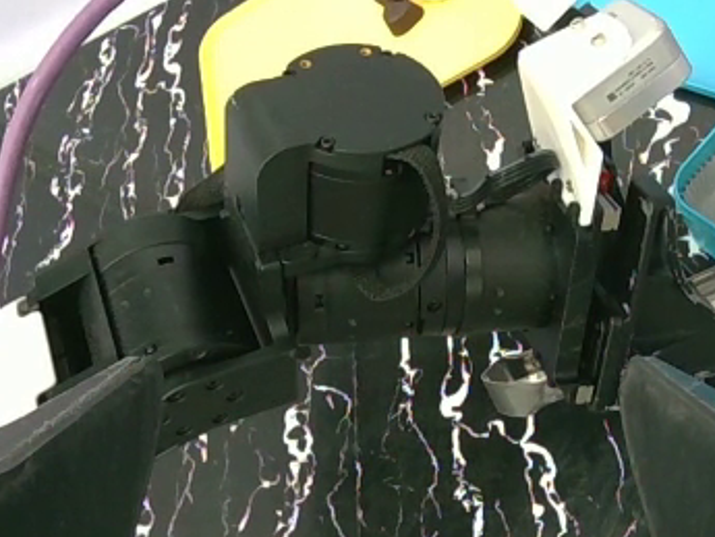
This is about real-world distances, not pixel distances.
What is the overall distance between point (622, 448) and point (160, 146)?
547 millimetres

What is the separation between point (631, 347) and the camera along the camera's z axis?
33.5 centimetres

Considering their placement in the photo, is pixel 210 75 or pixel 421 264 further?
pixel 210 75

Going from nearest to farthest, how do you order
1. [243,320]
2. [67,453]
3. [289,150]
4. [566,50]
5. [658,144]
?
1. [67,453]
2. [289,150]
3. [566,50]
4. [243,320]
5. [658,144]

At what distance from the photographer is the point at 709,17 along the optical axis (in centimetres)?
54.3

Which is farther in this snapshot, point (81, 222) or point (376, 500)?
point (81, 222)

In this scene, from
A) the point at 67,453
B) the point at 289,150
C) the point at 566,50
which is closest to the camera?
the point at 67,453

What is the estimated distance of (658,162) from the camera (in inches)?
20.75

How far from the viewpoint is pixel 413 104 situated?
263mm

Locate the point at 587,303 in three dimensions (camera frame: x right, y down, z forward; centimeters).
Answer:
(9.0, 1.4, 31.3)

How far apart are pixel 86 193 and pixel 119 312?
0.610 m

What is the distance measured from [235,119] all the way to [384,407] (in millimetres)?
346

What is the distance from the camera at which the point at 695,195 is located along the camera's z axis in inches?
19.05

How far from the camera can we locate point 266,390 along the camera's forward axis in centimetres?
30.5

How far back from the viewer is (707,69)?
1.738 ft

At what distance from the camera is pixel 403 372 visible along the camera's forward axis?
574mm

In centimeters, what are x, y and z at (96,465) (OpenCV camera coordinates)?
(-3.8, 2.9, 11.9)

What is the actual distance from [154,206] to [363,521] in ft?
1.277

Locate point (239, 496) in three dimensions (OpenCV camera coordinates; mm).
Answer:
(-88, 171, 612)

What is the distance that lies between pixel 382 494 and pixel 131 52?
23.49 inches

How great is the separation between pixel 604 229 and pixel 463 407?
264 mm

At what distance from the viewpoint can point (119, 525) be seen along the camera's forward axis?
12.8 centimetres

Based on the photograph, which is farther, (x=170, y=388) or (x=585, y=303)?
(x=585, y=303)
